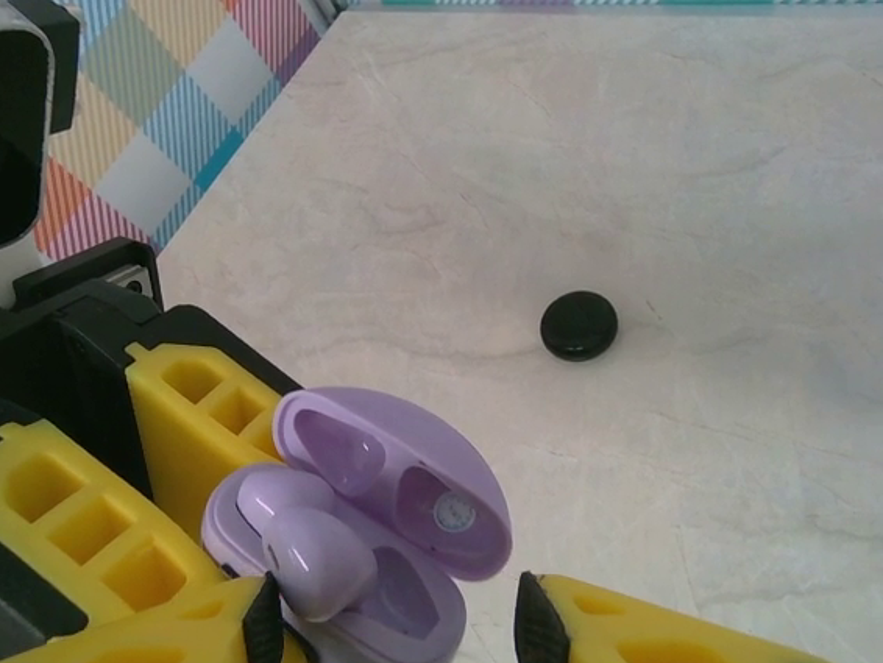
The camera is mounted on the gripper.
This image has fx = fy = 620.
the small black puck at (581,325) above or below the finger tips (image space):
above
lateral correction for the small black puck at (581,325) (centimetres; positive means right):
12.1
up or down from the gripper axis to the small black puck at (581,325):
down
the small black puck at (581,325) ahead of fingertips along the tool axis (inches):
11.9
